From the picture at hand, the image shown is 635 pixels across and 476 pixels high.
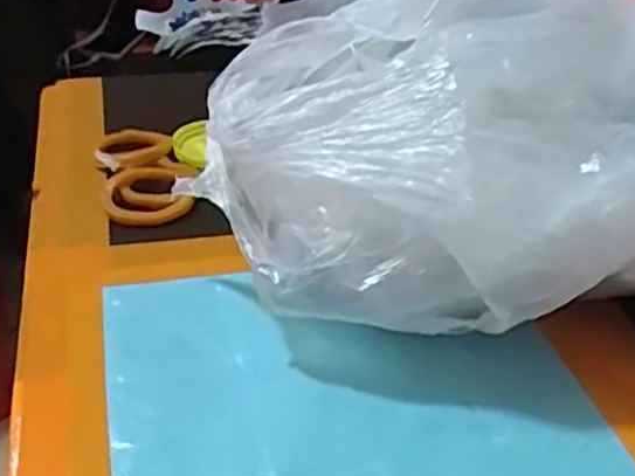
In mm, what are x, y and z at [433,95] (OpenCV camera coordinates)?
(56, -69, 365)

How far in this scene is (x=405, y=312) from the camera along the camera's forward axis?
389mm

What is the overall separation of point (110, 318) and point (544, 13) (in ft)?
0.96

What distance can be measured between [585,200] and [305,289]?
0.462 feet

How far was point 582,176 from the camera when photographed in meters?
0.37

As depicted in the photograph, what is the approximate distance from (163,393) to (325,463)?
0.09m

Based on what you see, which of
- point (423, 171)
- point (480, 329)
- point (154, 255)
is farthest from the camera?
point (154, 255)

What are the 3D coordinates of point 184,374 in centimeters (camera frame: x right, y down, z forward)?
(-7.1, 7.3, 40.1)

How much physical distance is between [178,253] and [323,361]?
134 mm

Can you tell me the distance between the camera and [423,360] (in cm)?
40.6

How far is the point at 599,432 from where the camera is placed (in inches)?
15.38

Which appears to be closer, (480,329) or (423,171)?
(423,171)

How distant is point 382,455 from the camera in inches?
14.47

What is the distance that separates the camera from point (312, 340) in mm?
416

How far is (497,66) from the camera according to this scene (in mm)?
379

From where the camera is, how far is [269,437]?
0.37 m

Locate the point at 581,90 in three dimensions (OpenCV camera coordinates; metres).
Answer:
(0.134, -0.075, 0.389)

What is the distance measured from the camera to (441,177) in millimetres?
358

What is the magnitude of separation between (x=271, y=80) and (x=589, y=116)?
185mm

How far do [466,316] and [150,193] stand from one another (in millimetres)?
249

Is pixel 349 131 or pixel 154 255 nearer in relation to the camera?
pixel 349 131

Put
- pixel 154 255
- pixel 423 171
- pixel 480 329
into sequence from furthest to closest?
pixel 154 255 > pixel 480 329 > pixel 423 171

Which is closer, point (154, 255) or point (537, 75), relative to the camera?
point (537, 75)
